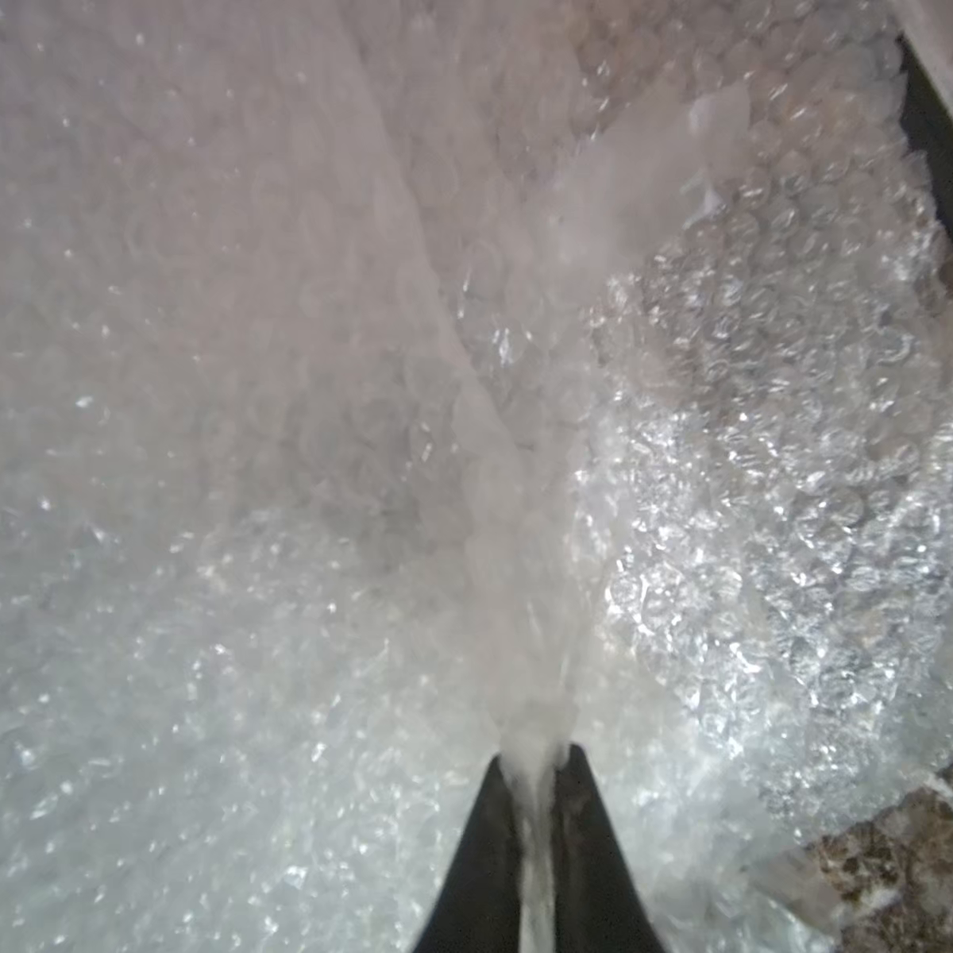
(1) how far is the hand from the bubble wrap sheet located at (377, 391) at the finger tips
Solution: 86 mm
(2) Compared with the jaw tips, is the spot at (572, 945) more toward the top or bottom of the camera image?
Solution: bottom
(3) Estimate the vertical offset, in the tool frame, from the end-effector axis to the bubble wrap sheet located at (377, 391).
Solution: up 47 mm
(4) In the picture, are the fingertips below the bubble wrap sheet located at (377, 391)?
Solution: yes
